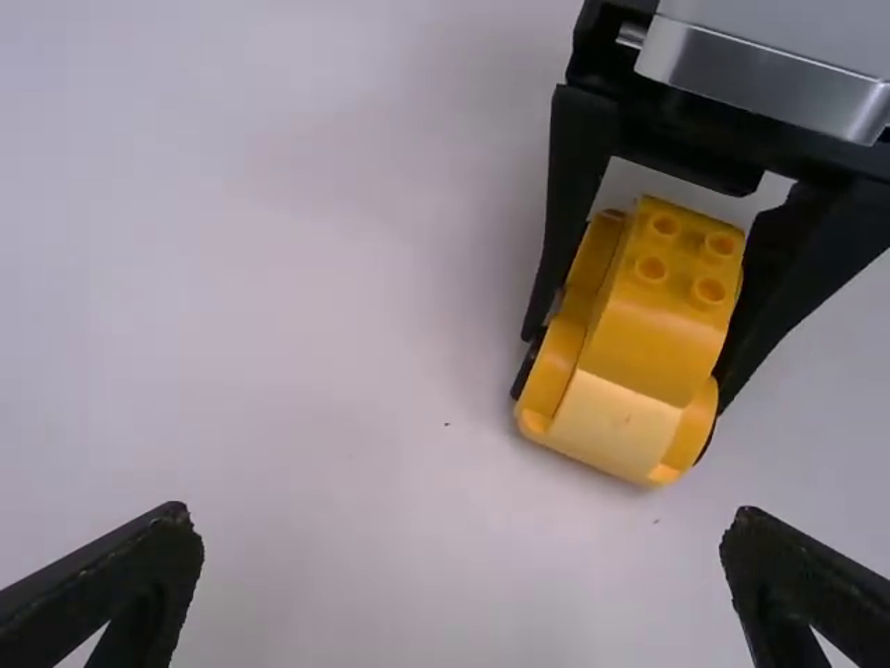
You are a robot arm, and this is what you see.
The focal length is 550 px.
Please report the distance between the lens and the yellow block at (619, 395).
156 millimeters
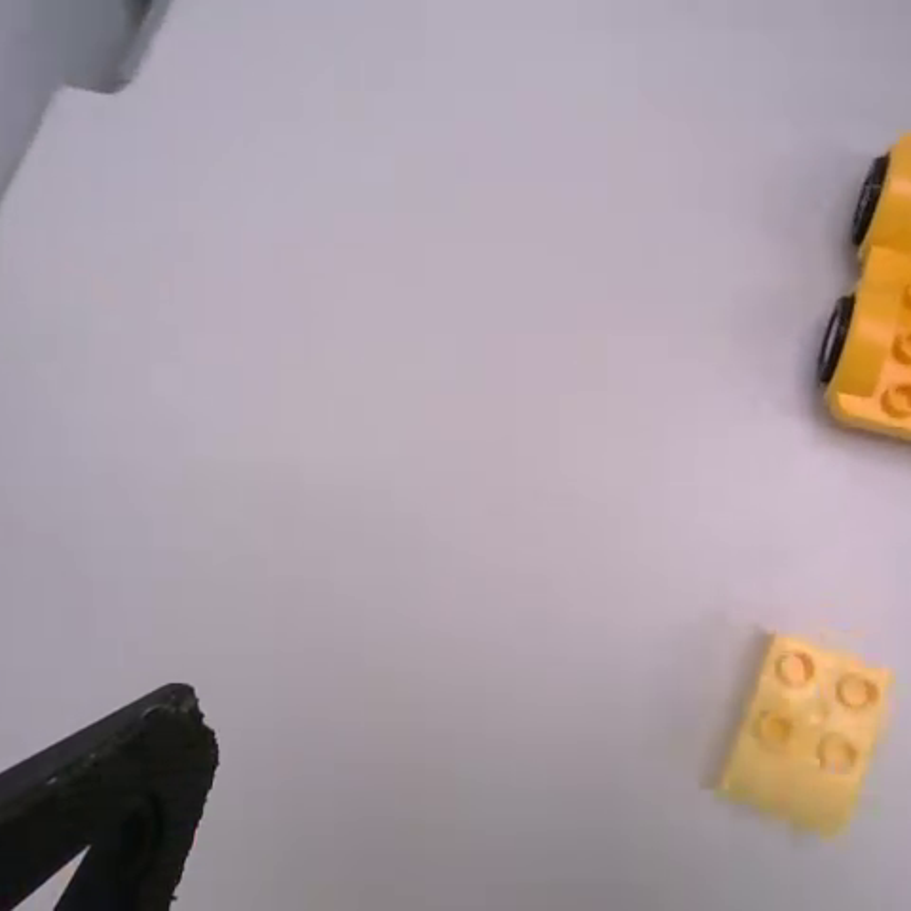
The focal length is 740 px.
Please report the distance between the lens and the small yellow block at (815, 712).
190 millimeters
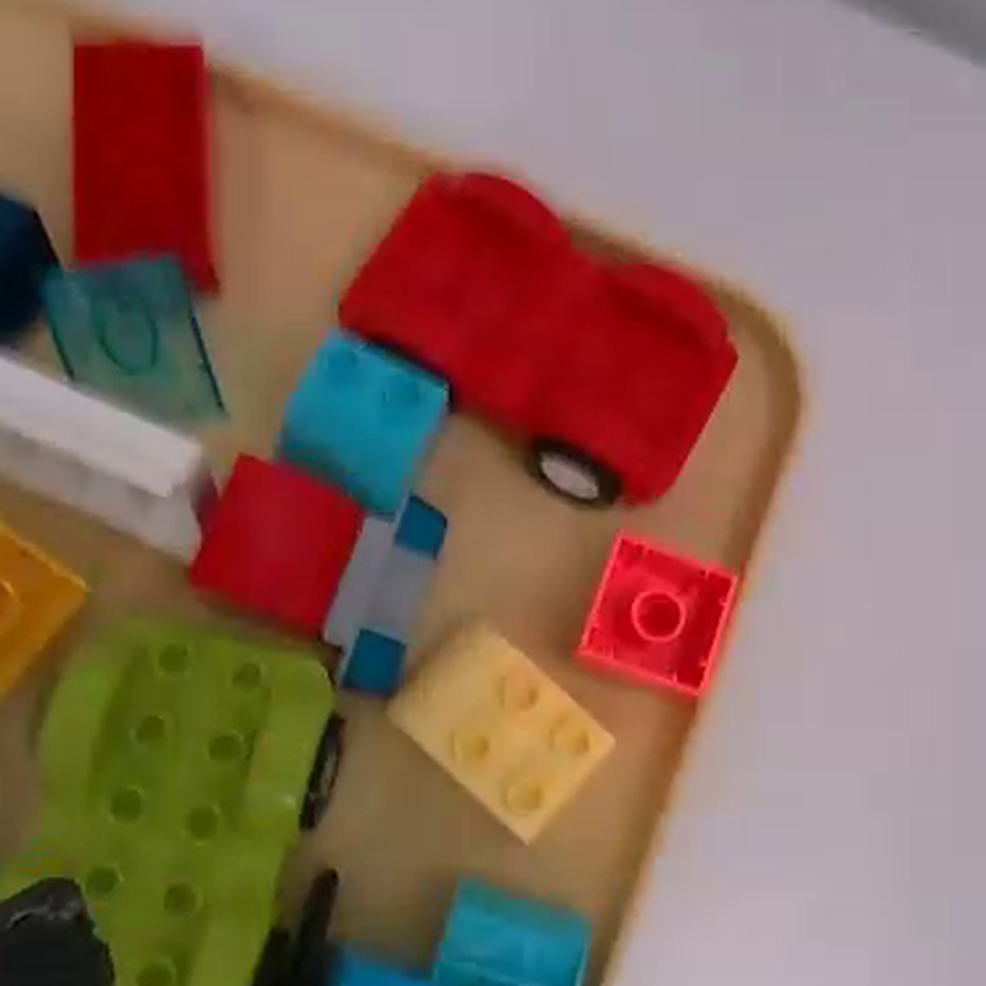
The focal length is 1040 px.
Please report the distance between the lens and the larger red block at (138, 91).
258 millimeters
